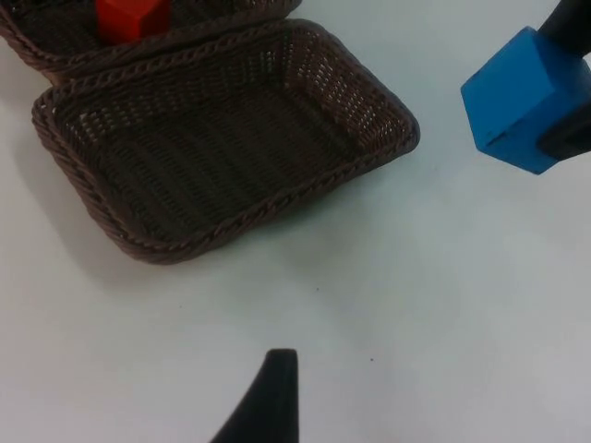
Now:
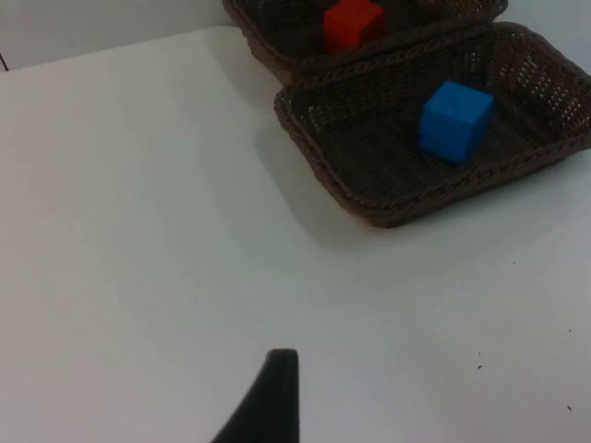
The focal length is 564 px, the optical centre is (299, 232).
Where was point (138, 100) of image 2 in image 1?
out of view
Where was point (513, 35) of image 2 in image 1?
[309, 34]
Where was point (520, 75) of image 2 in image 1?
[317, 77]
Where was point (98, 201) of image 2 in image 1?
out of view
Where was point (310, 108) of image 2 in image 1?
[82, 116]
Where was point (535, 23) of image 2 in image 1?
[331, 14]
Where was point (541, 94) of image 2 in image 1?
[338, 100]
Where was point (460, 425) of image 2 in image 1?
out of view
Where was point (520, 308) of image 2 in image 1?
[324, 341]
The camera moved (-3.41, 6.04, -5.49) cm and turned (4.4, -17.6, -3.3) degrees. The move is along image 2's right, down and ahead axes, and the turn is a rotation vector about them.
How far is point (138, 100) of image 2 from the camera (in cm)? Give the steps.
Match in image 1: out of view, so can't triangulate
Estimated depth ≈ 65.3 cm
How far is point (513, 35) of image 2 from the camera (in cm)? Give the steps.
Match in image 1: (309, 34)
Lens distortion: small
With the camera's turn undone = (309, 34) rotated by (-4.4, 17.6, 3.3) degrees = (497, 78)
Shift in y = 78 - 35 = 43 px
Pixels from centre = 78 - 232 = -154 px
Depth = (focal length × move down - pixels from centre × move ahead) / shift = (564 × 6.04 - (-154) × (-5.49)) / 43 = (3406.56 - 845.46) / 43 = 2561.1 / 43 = 59.6 cm
